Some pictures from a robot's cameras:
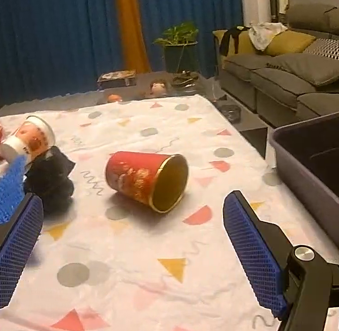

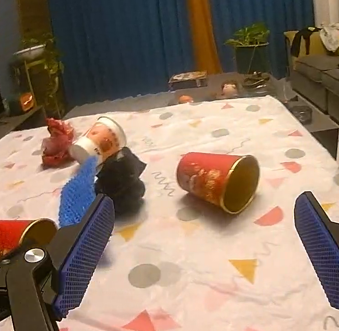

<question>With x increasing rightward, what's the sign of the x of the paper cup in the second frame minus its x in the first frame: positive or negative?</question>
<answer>positive</answer>
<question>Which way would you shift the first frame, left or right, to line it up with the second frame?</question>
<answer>right</answer>
